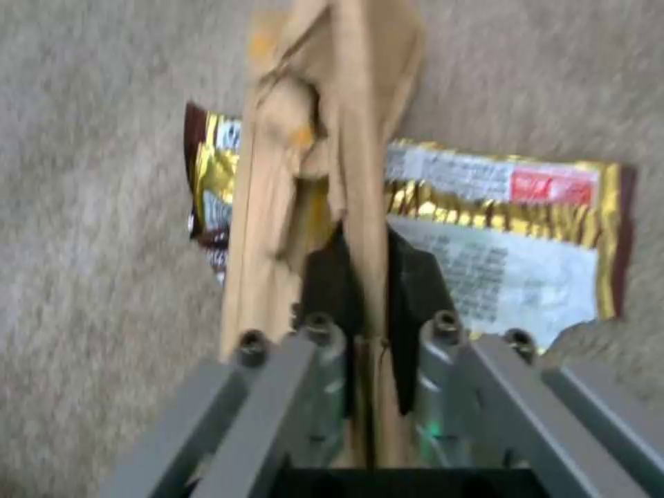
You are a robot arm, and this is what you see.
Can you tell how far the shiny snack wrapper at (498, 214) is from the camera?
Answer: 5.7 in
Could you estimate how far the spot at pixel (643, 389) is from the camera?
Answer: 5.3 in
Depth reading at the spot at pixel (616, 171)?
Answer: 5.7 in
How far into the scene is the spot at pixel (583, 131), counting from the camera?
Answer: 5.8 in
